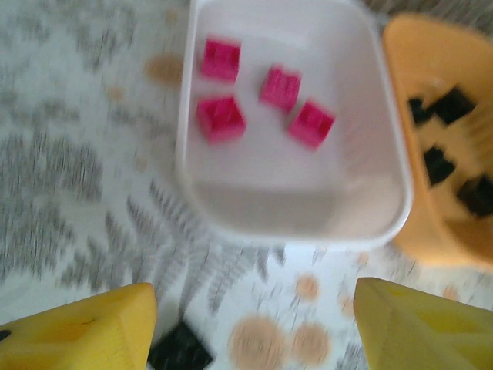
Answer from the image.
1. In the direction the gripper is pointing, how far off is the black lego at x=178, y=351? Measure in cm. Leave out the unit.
4.6
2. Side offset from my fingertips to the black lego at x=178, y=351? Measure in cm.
left by 4.4
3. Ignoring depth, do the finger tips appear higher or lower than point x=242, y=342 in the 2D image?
higher
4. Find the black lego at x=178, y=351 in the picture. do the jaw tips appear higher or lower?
higher
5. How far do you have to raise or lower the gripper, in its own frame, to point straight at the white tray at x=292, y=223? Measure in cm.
down by 6.4
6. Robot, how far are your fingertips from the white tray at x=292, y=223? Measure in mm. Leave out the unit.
156
